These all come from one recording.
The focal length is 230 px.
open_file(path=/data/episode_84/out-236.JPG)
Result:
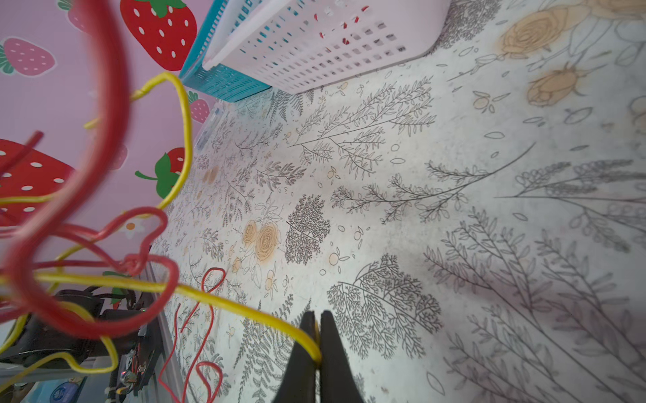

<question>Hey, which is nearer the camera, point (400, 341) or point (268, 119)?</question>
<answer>Point (400, 341)</answer>
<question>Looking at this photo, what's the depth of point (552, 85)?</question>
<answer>115 millimeters</answer>
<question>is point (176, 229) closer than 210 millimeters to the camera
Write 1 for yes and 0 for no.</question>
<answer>0</answer>
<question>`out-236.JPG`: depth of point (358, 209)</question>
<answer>172 millimeters</answer>
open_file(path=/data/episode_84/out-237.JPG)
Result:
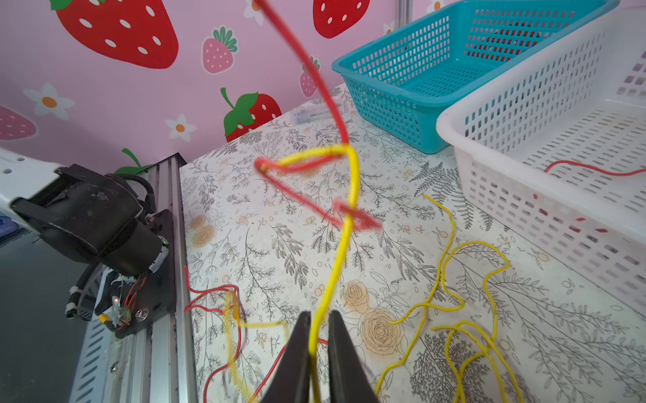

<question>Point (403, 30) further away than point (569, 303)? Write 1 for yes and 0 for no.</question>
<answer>1</answer>
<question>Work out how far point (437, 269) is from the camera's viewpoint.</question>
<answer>241 millimeters</answer>
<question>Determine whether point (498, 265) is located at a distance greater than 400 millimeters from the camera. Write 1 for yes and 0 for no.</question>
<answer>0</answer>
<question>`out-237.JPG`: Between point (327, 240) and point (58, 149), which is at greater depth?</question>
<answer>Point (58, 149)</answer>
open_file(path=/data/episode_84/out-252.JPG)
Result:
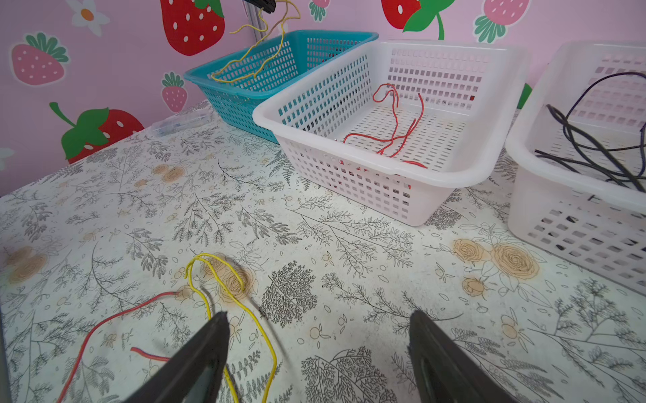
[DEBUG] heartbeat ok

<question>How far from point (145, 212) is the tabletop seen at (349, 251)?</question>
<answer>312 millimeters</answer>
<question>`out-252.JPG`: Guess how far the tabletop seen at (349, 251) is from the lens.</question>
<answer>257 millimeters</answer>
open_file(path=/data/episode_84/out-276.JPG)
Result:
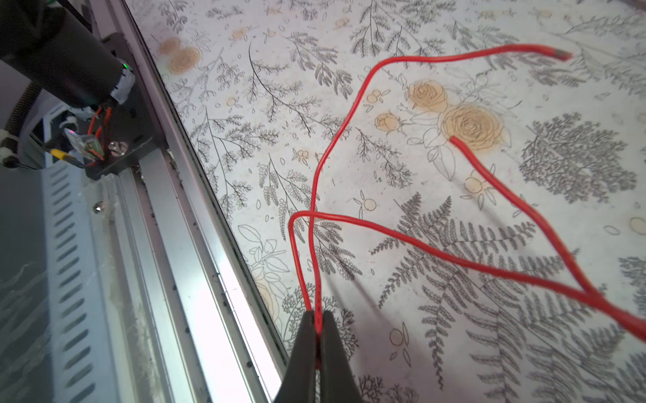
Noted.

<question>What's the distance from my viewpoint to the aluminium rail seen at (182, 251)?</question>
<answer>164 millimeters</answer>
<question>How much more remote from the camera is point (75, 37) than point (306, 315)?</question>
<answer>100 millimeters</answer>
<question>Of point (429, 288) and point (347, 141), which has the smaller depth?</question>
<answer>Point (429, 288)</answer>
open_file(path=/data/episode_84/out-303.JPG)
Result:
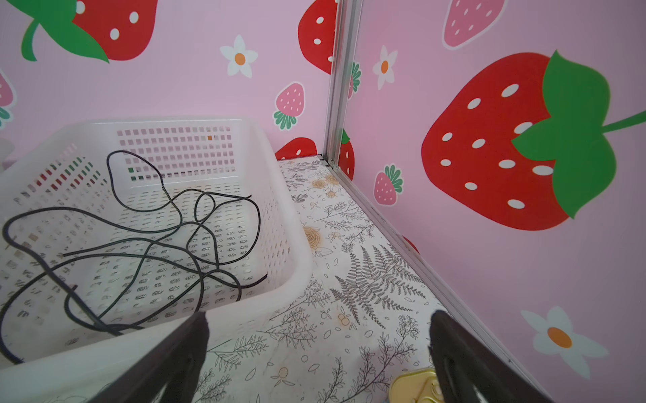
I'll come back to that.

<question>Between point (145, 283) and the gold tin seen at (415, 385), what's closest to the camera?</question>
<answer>The gold tin seen at (415, 385)</answer>
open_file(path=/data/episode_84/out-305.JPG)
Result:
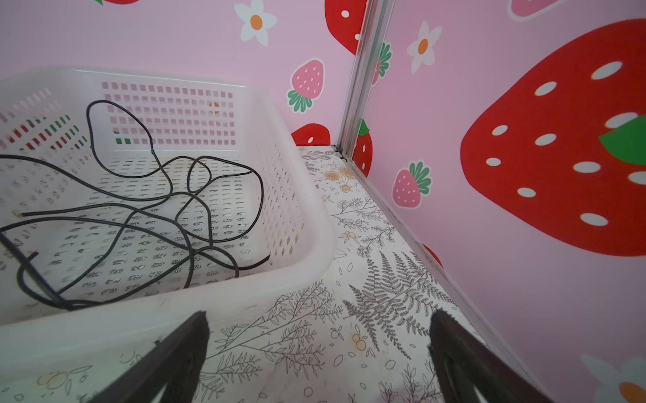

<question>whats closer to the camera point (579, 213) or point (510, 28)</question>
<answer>Point (579, 213)</answer>
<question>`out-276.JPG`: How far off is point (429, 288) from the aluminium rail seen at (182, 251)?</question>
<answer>167 millimeters</answer>
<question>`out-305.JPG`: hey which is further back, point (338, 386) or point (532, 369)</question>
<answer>Point (532, 369)</answer>
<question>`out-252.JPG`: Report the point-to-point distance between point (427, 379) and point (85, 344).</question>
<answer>308 millimeters</answer>
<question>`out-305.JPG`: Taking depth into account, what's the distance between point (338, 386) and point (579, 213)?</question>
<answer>248 millimeters</answer>
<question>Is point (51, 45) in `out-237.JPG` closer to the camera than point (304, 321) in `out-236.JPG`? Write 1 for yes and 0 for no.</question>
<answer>0</answer>
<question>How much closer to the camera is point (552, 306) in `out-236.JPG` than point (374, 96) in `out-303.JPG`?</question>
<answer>332 millimeters</answer>
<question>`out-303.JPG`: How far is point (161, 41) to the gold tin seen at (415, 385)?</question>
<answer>520 millimeters</answer>
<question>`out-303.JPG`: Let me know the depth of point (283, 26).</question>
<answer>414 millimeters</answer>
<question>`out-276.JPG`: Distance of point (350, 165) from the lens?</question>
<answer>167 millimeters</answer>
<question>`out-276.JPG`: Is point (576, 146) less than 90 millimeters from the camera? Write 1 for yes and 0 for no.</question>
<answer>0</answer>
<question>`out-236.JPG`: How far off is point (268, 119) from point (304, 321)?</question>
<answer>315 millimeters</answer>
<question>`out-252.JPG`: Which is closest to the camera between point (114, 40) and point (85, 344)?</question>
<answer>Point (85, 344)</answer>
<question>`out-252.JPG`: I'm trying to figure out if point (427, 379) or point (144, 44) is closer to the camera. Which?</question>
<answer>Point (427, 379)</answer>
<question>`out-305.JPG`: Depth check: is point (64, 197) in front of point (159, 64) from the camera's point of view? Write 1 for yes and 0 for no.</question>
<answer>1</answer>
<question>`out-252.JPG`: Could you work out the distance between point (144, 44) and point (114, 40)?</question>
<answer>56 millimeters</answer>
